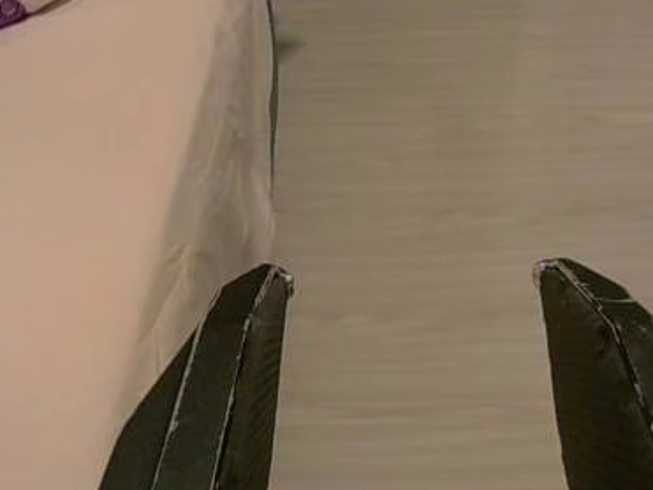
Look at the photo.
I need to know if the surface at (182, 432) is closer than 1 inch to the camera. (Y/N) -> N
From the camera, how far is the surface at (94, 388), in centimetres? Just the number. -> 47.2
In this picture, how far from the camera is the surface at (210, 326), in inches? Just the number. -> 3.6
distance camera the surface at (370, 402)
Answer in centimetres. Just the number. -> 91.2
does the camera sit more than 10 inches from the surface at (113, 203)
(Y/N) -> Y
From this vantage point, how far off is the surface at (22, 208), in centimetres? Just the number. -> 59.3
